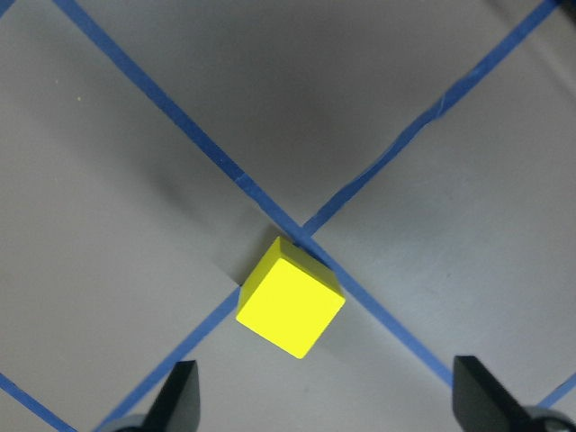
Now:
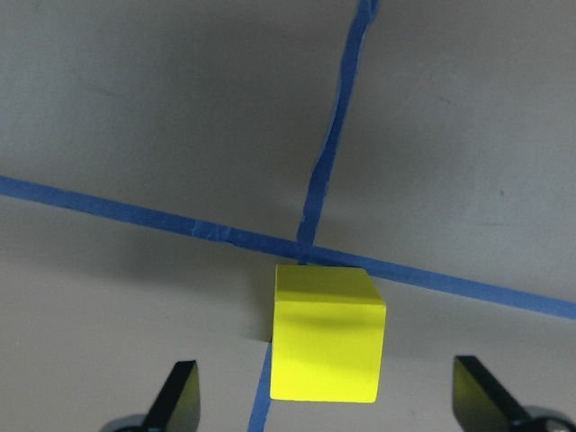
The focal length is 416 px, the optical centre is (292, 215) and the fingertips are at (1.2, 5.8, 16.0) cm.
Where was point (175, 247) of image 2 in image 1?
[218, 182]
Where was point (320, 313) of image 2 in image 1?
[302, 282]
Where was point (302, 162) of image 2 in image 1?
[338, 178]
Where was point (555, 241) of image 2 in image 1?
[463, 325]
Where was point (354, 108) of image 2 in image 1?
[392, 166]
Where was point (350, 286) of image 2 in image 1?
[325, 277]
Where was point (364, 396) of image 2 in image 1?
[296, 352]
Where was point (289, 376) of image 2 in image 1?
[257, 310]
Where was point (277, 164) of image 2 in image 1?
[321, 170]
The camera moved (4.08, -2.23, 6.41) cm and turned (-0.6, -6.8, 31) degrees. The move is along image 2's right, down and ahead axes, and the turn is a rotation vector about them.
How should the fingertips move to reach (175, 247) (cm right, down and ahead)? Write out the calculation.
In image 1: (218, 182)
Lens distortion: small
Without the rotation = (218, 182) rotated by (0.6, 6.8, -31) degrees = (258, 208)
Parallax in x = 258 − 175 = 83 px
Pixels from centre = 258 − 292 = -34 px
Depth = (focal length × move right − pixels from centre × move ahead) ÷ parallax = (416 × 4.08 − (-34) × 6.41) ÷ 83 = (1697.28 − (-217.94)) ÷ 83 = 1915.22 ÷ 83 = 23.1 cm
Right of the camera = (x − centre x) × depth ÷ focal length = (175 − 292) × 23.1 ÷ 416 = -6.5 cm
Down from the camera = (y − centre y) × depth ÷ focal length = (247 − 215) × 23.1 ÷ 416 = 1.8 cm
From the fingertips = (right, down, depth) − fingertips = (-6.5, 1.8, 23.1) − (1.2, 5.8, 16.0) = (-7.7, -4.0, 7.1) cm
Between the fingers? no
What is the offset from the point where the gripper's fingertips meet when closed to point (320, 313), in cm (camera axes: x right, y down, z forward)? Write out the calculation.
In image 1: (302, 282)
Lens distortion: small
Without the rotation = (302, 282) rotated by (0.6, 6.8, -31) degrees = (382, 251)
Parallax in x = 382 − 320 = 62 px
Pixels from centre = 382 − 292 = 90 px
Depth = (focal length × move right − pixels from centre × move ahead) ÷ parallax = (416 × 4.08 − 90 × 6.41) ÷ 62 = (1697.28 − 576.9) ÷ 62 = 1120.38 ÷ 62 = 18.1 cm
Right of the camera = (x − centre x) × depth ÷ focal length = (320 − 292) × 18.1 ÷ 416 = 1.2 cm
Down from the camera = (y − centre y) × depth ÷ focal length = (313 − 215) × 18.1 ÷ 416 = 4.3 cm
From the fingertips = (right, down, depth) − fingertips = (1.2, 4.3, 18.1) − (1.2, 5.8, 16.0) = (0.0, -1.5, 2.1) cm
Between the fingers? no
